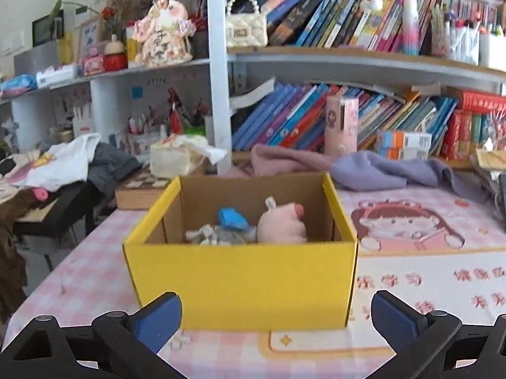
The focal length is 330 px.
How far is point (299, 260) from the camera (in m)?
0.32
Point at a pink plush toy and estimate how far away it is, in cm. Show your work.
Location: (280, 225)
Edges: (259, 220), (301, 220)
Apparent size = 301 - 259 = 42 px
Actual size ~ 6.1 cm
Distance from the camera = focal length * actual size / apparent size = 330 * 6.1 / 42 = 47.9 cm
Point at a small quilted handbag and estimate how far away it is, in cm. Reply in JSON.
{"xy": [245, 30], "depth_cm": 71.5}
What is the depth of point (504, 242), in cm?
52.8
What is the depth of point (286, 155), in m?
0.77
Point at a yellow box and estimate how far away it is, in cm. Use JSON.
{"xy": [248, 286], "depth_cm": 33.4}
